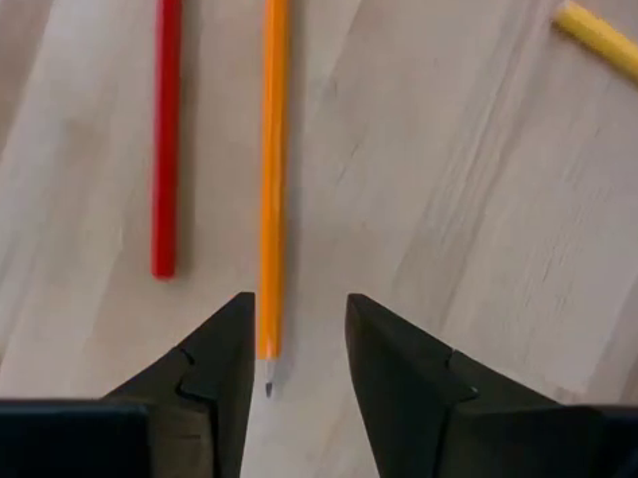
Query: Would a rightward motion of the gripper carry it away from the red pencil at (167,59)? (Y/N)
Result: Y
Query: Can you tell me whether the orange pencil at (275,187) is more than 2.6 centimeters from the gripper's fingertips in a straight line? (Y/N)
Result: Y
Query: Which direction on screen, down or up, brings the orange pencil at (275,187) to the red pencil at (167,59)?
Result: Up
